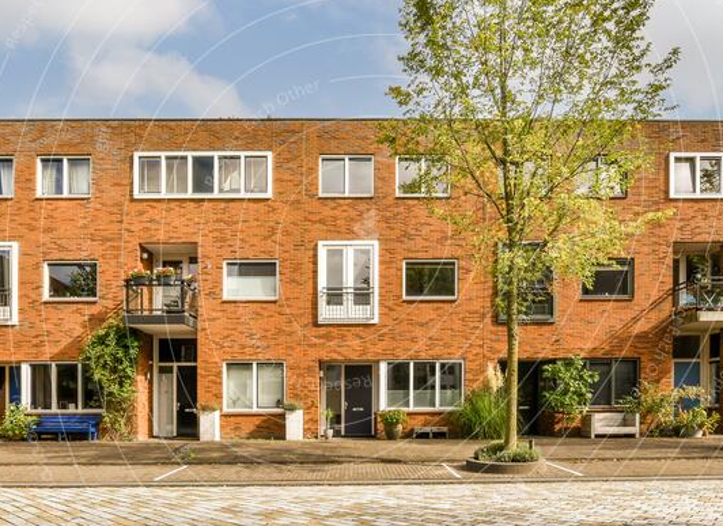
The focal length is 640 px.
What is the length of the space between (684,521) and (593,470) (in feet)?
18.9

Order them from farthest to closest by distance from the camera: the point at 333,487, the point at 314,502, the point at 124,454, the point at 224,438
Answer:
the point at 224,438 > the point at 124,454 > the point at 333,487 > the point at 314,502

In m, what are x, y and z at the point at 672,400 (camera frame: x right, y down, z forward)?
(8.96, 3.96, 18.34)

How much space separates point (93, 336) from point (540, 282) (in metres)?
13.2

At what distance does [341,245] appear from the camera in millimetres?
19123

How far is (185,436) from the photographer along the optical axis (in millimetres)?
19129

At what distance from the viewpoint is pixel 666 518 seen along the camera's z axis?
6946mm

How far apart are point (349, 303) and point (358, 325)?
27.2 inches

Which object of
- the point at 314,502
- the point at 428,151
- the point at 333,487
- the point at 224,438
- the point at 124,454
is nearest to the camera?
the point at 314,502

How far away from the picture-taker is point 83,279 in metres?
19.1

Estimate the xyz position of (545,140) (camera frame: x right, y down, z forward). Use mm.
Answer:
(3304, -2188, 11572)

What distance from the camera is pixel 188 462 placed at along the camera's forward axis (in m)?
13.6

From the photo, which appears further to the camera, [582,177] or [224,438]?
[224,438]

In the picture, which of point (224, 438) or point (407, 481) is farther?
point (224, 438)

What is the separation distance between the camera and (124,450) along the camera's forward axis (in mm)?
15617

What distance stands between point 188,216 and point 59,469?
28.4ft

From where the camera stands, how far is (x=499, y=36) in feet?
36.5

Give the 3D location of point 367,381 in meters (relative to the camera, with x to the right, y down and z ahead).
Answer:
(0.19, 3.60, 19.36)

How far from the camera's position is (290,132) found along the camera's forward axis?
761 inches

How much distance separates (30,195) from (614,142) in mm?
16331

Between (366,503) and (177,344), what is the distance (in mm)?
12834

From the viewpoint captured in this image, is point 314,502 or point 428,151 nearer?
point 314,502

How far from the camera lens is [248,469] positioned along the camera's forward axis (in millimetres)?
12571
